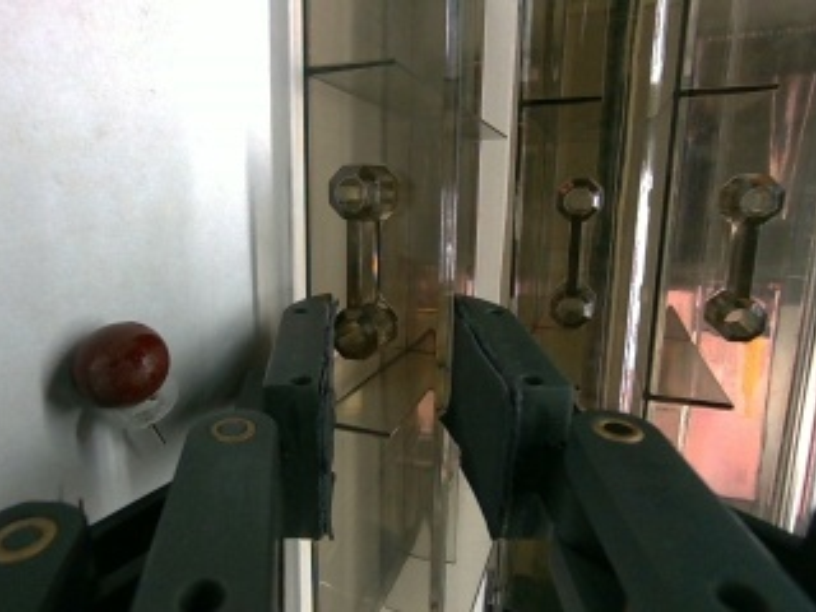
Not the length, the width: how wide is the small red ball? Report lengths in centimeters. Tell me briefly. Somewhere near 1.1 centimetres.
